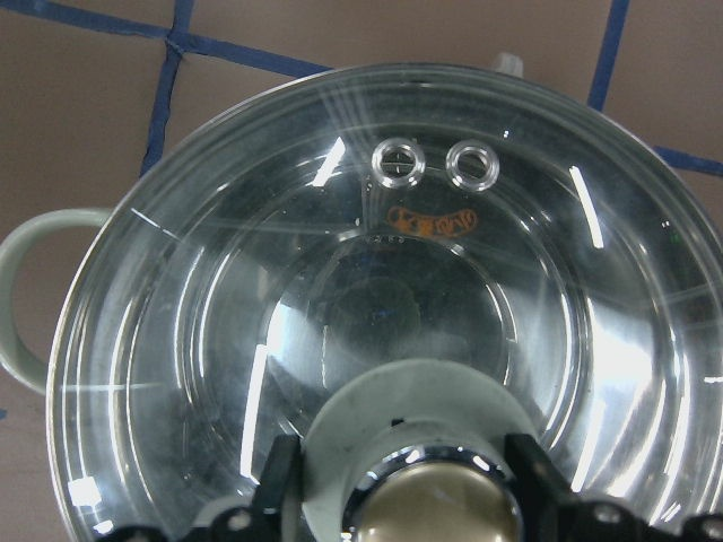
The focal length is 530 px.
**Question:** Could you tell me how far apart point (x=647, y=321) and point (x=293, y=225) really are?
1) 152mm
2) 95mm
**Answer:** 1

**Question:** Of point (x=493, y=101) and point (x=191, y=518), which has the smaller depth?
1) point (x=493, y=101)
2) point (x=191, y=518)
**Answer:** 1

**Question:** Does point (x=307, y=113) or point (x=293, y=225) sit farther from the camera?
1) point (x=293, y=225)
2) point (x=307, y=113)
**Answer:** 1

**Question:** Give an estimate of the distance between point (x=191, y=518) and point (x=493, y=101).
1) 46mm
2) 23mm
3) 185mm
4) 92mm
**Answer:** 3

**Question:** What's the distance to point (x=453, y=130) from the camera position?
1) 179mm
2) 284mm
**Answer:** 1

